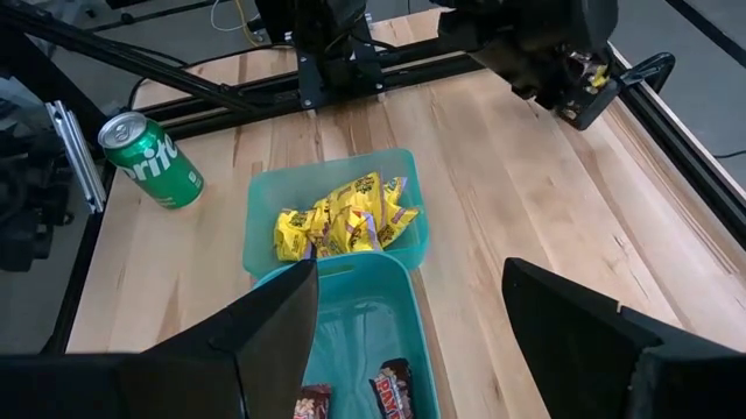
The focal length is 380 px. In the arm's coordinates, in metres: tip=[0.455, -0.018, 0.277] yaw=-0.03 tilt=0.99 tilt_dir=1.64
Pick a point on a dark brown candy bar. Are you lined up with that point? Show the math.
Dark brown candy bar: pixel (392, 382)
Spot straight below the gripper: (436, 395)
Error right in the picture ≈ -0.040 m
Error up in the picture ≈ 0.022 m
Picture right, in the arm's axes = (cos(yaw), sin(yaw)) = (cos(-0.03), sin(-0.03)) = (1.000, -0.030)
Picture up, in the arm's axes = (-sin(yaw), cos(yaw)) = (0.030, 1.000)
Move = error right * picture right + error up * picture up = -0.040 * (1.000, -0.030) + 0.022 * (0.030, 1.000) = (-0.039, 0.023) m
Goal = tip + move = (0.455, -0.018) + (-0.039, 0.023) = (0.416, 0.005) m
Distance to move = sqrt((-0.039)^2 + 0.023^2) = 0.045 m
Lined up (within 0.02 m)? 0.045 >= 0.02, so no
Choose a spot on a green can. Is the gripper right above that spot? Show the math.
Green can: pixel (141, 150)
Spot straight below the gripper: (436, 395)
Error right in the picture ≈ -0.304 m
Error up in the picture ≈ 0.246 m
Picture right, in the arm's axes = (cos(yaw), sin(yaw)) = (cos(-0.03), sin(-0.03)) = (1.000, -0.030)
Picture up, in the arm's axes = (-sin(yaw), cos(yaw)) = (0.030, 1.000)
Move = error right * picture right + error up * picture up = -0.304 * (1.000, -0.030) + 0.246 * (0.030, 1.000) = (-0.297, 0.255) m
Goal = tip + move = (0.455, -0.018) + (-0.297, 0.255) = (0.158, 0.237) m
Distance to move = sqrt((-0.297)^2 + 0.255^2) = 0.391 m
Lined up (within 0.02 m)? 0.391 >= 0.02, so no
